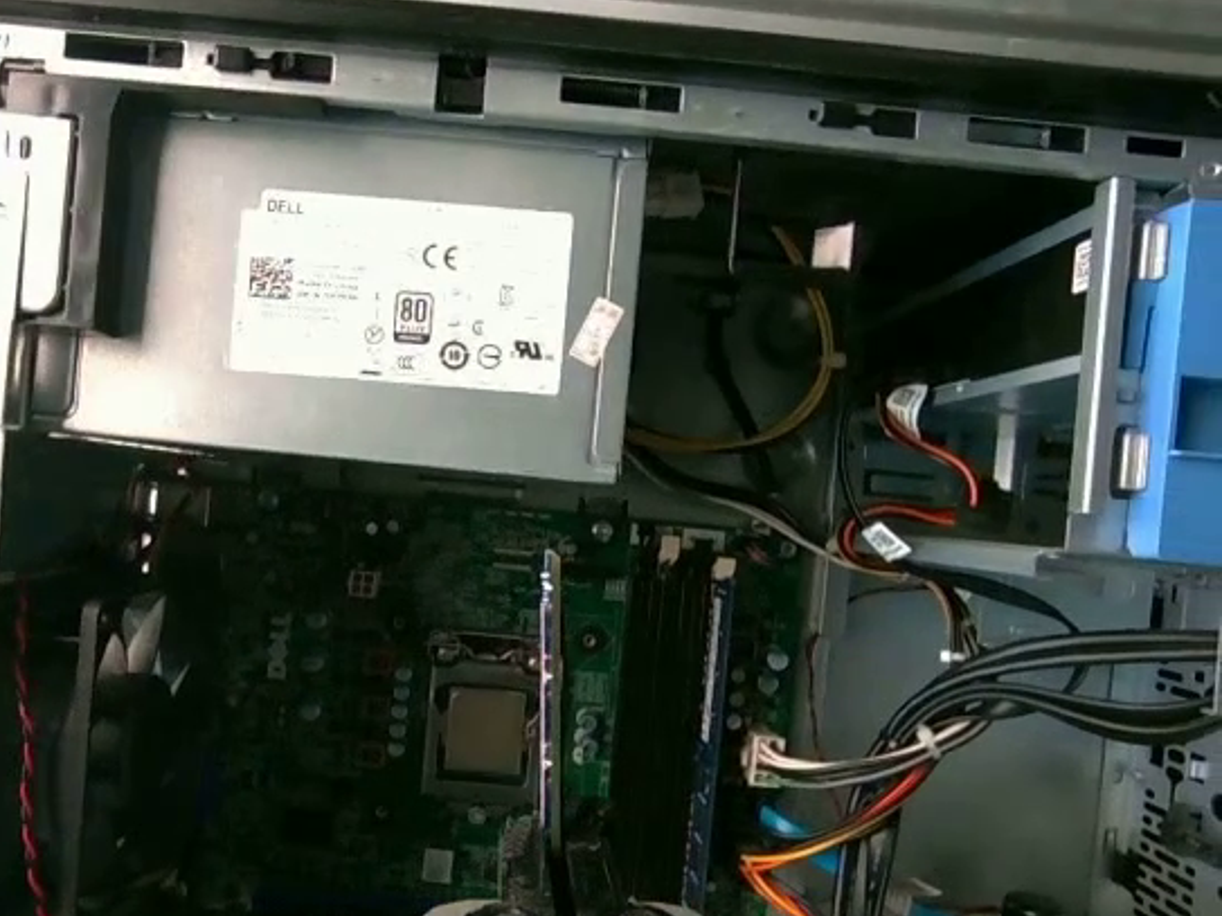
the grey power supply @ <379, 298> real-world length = 11.8 cm
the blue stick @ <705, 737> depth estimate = 32.8 cm
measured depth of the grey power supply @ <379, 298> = 20.8 cm
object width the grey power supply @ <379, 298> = 7.8 cm
